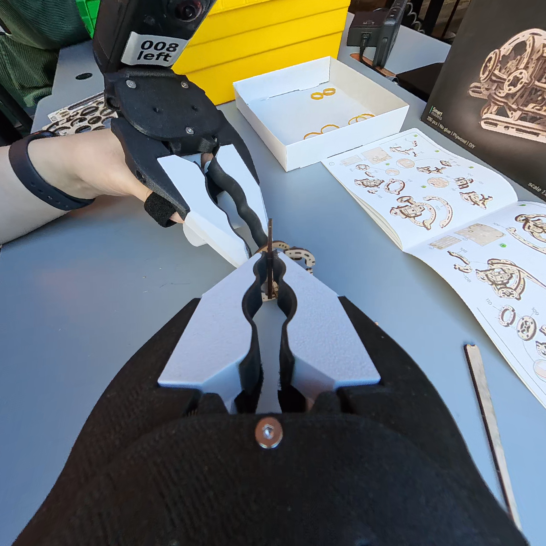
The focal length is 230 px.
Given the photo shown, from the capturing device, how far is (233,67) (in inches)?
13.52

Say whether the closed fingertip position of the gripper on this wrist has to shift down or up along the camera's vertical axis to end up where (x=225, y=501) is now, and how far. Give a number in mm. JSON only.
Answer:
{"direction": "down", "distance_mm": 54}

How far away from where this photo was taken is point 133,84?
154 millimetres

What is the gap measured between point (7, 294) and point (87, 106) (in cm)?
36.1

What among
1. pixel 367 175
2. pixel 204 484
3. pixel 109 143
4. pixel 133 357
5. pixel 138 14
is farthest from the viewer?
pixel 367 175

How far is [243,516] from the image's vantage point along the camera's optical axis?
39mm

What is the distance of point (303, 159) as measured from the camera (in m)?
0.277

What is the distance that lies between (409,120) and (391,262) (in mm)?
247

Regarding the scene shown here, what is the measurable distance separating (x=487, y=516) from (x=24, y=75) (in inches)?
42.08

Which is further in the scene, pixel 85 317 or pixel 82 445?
pixel 85 317

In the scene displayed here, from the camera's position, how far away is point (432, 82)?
0.367 m

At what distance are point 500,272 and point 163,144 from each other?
0.903 feet

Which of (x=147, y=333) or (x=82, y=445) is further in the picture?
(x=147, y=333)

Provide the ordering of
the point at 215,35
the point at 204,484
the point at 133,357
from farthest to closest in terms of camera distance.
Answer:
the point at 215,35
the point at 133,357
the point at 204,484

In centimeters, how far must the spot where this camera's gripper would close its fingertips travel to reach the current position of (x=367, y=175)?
18.7

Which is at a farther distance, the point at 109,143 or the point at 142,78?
the point at 109,143

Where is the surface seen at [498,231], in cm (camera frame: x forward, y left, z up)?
(20.6, -20.3, 3.8)

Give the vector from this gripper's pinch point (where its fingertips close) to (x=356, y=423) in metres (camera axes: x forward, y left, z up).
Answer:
(-0.102, -0.020, -0.047)

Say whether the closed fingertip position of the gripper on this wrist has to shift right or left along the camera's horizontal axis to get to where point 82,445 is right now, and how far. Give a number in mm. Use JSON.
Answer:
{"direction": "left", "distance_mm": 41}

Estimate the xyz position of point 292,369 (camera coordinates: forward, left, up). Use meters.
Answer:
(0.071, -0.006, -0.030)

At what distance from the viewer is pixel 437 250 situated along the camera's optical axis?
203 millimetres

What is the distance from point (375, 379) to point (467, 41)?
364 mm

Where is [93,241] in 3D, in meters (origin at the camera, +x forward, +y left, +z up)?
(0.248, 0.193, 0.035)

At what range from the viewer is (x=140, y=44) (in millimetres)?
137

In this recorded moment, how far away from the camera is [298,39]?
13.78 inches

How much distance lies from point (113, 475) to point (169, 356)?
3.0 centimetres

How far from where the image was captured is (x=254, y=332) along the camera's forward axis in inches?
3.16
